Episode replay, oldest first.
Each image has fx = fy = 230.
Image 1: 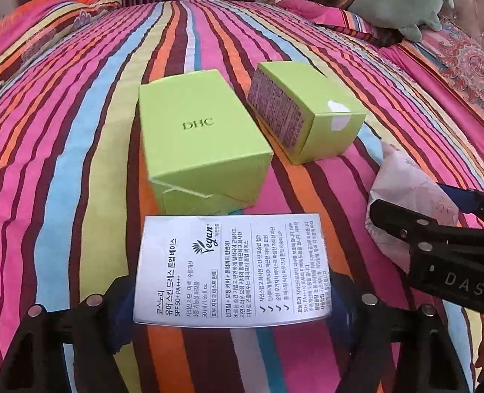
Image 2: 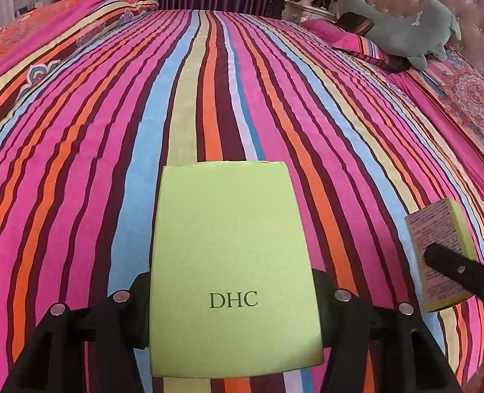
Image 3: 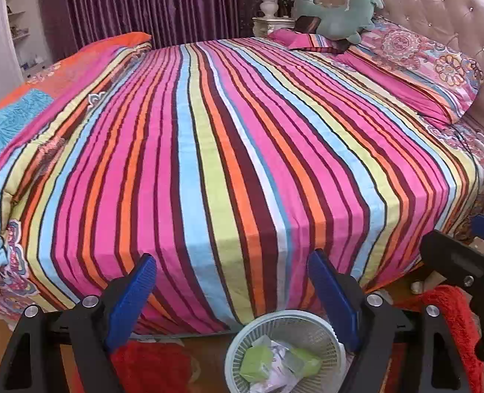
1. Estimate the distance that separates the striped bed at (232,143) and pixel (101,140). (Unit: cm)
30.9 centimeters
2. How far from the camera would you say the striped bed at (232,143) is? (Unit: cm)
39.8 centimeters
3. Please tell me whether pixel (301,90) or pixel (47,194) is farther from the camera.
pixel (301,90)
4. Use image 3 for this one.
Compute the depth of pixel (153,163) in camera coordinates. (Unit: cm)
36.9 centimeters
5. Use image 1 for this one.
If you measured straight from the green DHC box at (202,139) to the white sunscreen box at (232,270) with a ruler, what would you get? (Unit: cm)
5.6 centimeters
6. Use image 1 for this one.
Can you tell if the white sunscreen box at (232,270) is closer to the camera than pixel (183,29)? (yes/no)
yes
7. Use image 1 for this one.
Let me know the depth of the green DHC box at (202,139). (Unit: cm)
9.7 centimeters
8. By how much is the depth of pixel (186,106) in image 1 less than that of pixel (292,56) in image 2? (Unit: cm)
38.4 centimeters
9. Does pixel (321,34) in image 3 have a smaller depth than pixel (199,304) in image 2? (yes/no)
no
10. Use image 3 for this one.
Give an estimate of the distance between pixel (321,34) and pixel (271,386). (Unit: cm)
155.2 centimeters
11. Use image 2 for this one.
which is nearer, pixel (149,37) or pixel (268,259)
pixel (268,259)
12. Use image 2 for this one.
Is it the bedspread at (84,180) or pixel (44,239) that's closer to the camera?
pixel (44,239)
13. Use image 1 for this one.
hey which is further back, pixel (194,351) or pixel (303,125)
pixel (303,125)
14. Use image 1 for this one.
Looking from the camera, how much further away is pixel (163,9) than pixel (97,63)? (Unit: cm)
34.3 centimeters
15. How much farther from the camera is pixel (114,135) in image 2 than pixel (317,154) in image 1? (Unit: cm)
5.8 centimeters
